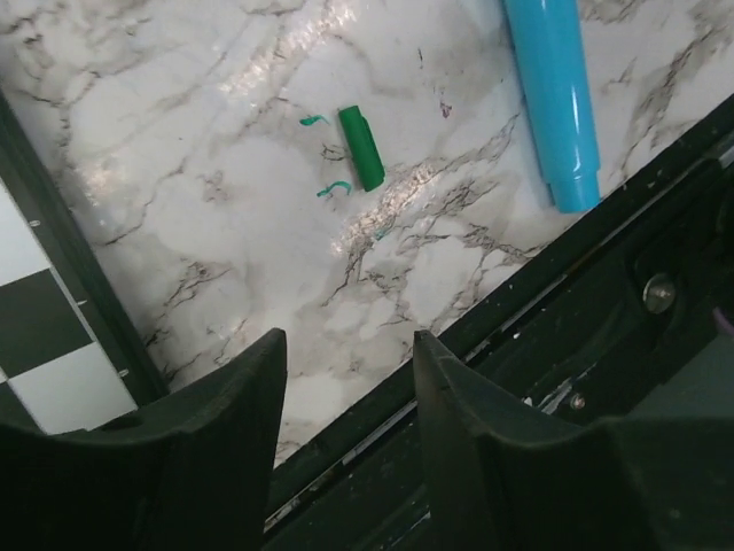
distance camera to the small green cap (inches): 9.1
